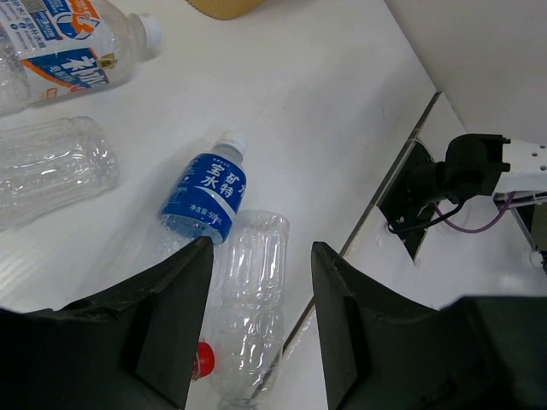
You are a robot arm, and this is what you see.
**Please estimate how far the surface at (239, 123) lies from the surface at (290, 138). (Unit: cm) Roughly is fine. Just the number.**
8

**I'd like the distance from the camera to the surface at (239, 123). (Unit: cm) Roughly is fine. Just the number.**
41

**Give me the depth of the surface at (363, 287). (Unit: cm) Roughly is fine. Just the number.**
9

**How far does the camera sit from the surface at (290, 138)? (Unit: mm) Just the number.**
449

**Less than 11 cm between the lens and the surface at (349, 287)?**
Yes.

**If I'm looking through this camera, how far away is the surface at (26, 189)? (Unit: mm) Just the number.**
267

